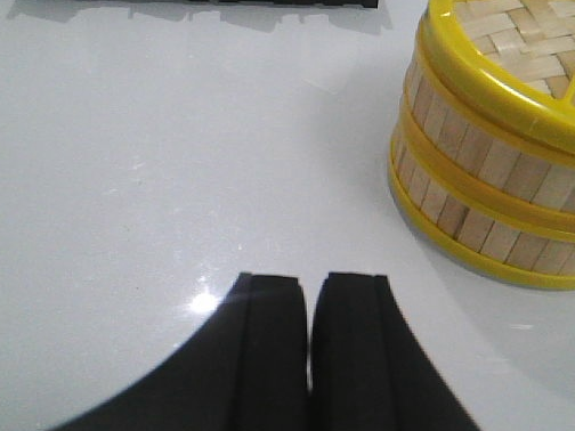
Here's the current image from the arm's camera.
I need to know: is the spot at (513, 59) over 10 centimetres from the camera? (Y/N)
Y
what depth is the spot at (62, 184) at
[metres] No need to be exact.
The camera is separated from the spot at (62, 184) by 0.44 metres.
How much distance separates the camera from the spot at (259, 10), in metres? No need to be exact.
Relative to the camera, the spot at (259, 10) sits at a depth of 0.62 metres.
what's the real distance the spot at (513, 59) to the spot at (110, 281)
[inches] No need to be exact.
The direct distance between the spot at (513, 59) and the spot at (110, 281) works out to 12 inches.
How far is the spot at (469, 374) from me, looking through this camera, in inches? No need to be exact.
The camera sees the spot at (469, 374) at a depth of 14 inches.
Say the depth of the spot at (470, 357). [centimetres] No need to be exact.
In this image, the depth of the spot at (470, 357) is roughly 36 centimetres.
